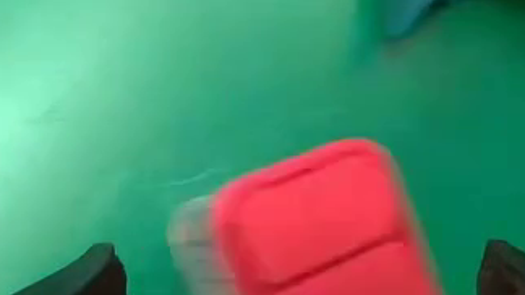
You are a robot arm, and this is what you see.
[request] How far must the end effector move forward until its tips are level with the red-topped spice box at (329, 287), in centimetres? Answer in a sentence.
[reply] Along where the gripper points, the separation between its tips and the red-topped spice box at (329, 287) is 1.0 centimeters.
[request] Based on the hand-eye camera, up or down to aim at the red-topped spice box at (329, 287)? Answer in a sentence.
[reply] To face the red-topped spice box at (329, 287) head-on, the arm should shift in its camera frame down.
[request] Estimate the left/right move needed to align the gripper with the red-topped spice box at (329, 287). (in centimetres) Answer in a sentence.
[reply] The lateral shift required before the jaws line up with the red-topped spice box at (329, 287) is 0.8 centimeters to the right.
